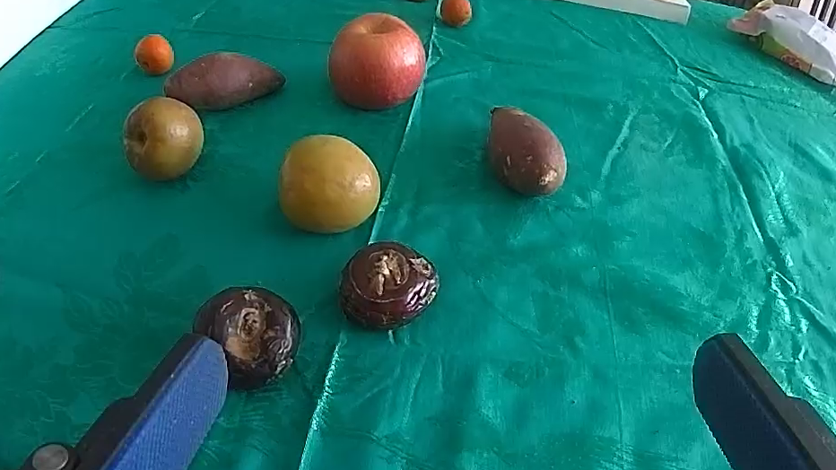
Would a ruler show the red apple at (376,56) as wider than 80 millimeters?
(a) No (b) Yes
a
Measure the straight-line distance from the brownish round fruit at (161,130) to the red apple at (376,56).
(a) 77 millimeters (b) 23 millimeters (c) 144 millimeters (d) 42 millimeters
c
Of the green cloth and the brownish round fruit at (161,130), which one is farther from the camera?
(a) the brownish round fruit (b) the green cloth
a
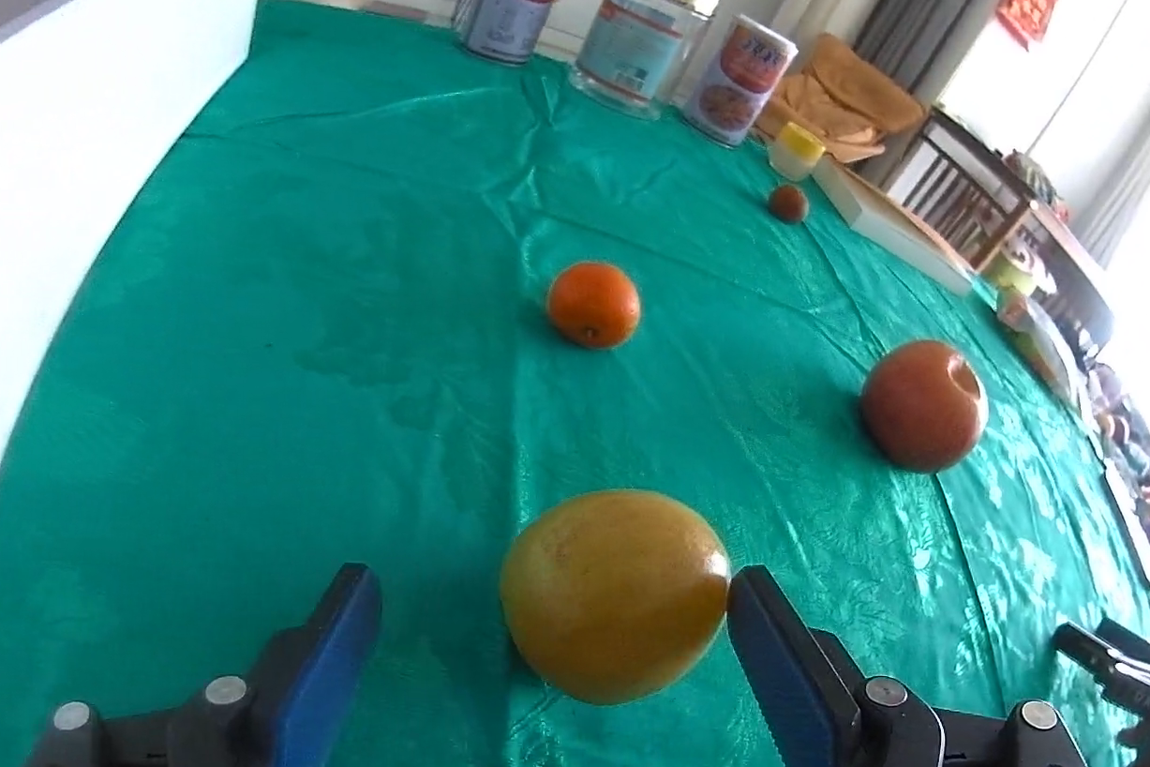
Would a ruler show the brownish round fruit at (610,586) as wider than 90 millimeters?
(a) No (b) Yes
a
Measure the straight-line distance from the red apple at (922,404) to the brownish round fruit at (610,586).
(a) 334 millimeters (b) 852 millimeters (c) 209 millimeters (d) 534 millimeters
c
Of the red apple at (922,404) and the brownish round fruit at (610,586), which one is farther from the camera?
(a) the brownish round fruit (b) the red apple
b
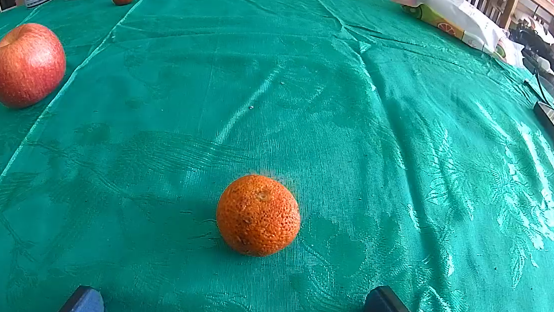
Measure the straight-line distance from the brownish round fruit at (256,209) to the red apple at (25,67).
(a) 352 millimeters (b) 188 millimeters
b
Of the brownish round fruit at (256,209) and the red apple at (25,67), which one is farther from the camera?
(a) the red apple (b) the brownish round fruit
a
